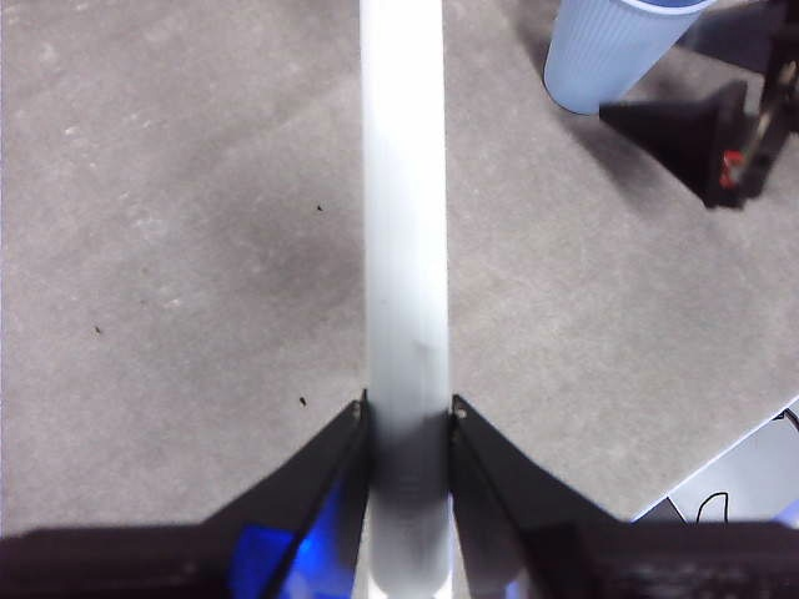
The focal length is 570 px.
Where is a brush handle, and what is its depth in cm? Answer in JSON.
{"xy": [403, 225], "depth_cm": 11.6}
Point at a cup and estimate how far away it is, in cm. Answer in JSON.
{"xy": [612, 56], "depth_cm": 33.4}
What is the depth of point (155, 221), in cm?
34.9
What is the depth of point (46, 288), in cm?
33.3
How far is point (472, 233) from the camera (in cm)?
36.1
